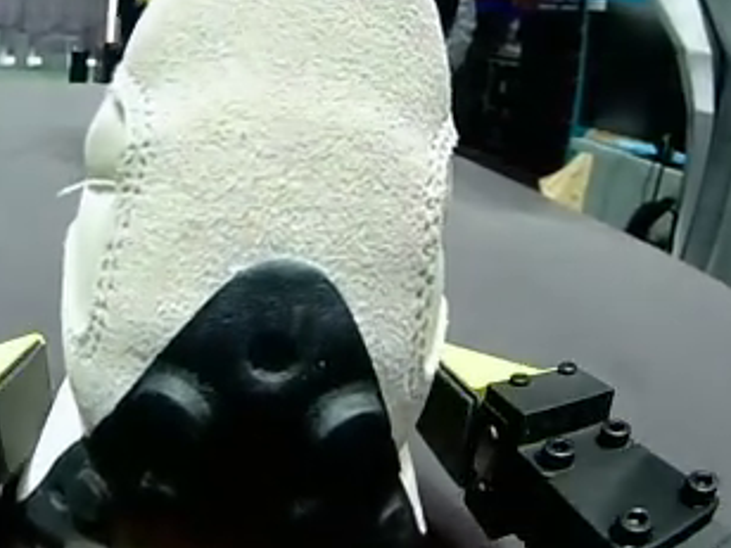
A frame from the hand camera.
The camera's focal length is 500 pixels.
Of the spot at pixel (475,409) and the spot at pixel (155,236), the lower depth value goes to the spot at pixel (155,236).
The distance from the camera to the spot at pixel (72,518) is six centimetres.
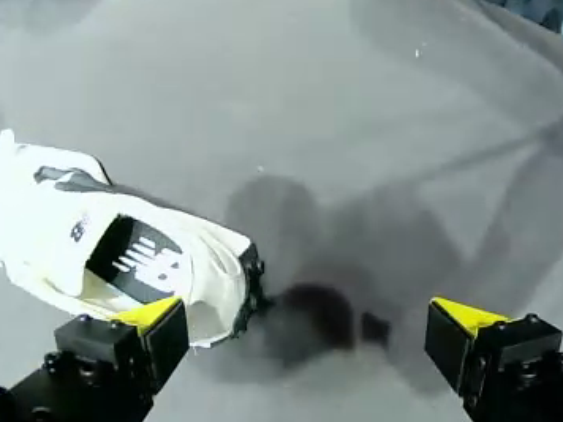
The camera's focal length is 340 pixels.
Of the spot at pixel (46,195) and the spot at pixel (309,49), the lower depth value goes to the spot at pixel (46,195).
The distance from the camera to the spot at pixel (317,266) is twenty-six centimetres.
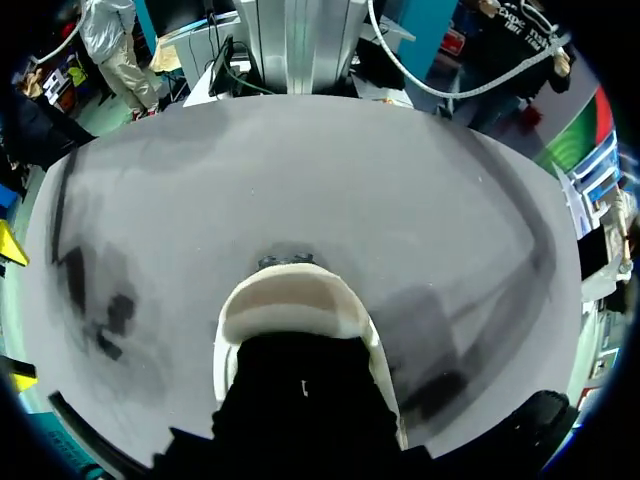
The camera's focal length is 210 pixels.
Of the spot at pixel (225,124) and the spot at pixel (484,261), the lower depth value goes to the spot at pixel (484,261).
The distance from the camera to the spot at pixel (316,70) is forty-six centimetres.
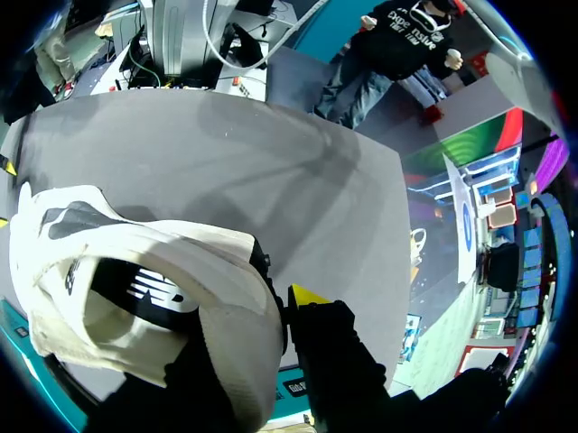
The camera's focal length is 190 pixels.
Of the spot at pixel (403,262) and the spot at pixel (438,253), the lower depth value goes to the spot at pixel (403,262).
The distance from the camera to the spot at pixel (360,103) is one hundred two centimetres.
